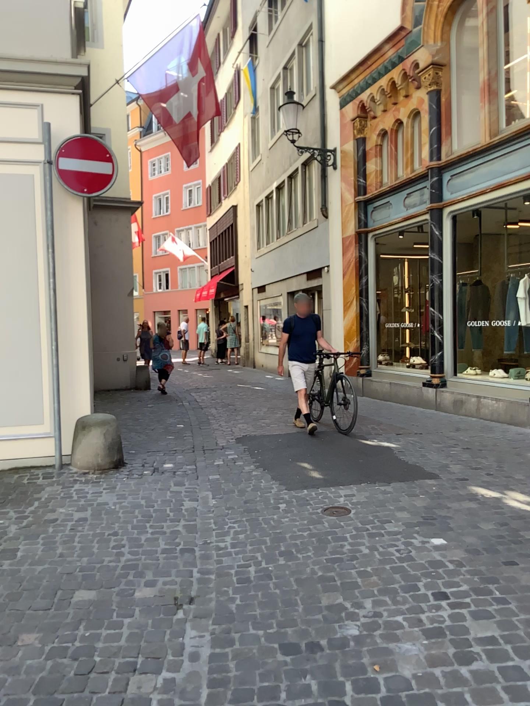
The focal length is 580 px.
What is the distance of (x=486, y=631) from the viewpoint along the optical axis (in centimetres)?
246

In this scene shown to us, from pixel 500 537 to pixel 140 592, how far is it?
6.82ft

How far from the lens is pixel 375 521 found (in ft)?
12.4

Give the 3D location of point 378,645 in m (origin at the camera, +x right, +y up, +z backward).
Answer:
(0.46, -1.21, -2.41)

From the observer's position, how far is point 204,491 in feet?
15.0

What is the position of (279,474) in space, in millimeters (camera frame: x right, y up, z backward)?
(107, -1046, -4945)

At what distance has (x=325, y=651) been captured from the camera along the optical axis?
2.39 m

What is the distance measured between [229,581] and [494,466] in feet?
9.31

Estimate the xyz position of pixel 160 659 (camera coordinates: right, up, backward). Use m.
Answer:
(-0.43, -1.26, -2.38)

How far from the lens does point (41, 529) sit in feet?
12.4

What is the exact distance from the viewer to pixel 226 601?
2838 millimetres

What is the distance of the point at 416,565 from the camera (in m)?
3.12

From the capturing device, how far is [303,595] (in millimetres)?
2854

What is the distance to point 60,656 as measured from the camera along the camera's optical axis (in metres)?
2.39
